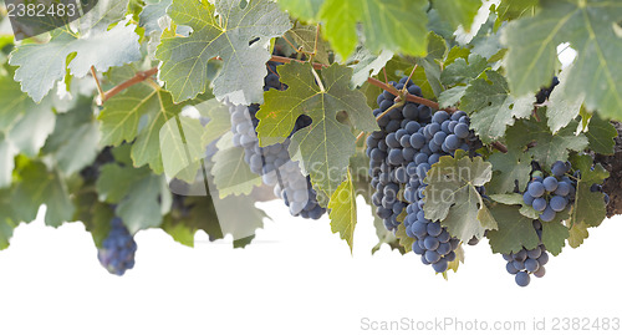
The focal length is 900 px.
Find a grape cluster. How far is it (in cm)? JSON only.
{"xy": [412, 167], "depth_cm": 85.7}
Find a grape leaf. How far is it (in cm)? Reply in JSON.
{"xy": [325, 127], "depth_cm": 82.2}
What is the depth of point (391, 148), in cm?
87.6
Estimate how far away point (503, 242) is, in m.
0.832
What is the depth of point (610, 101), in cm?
62.1
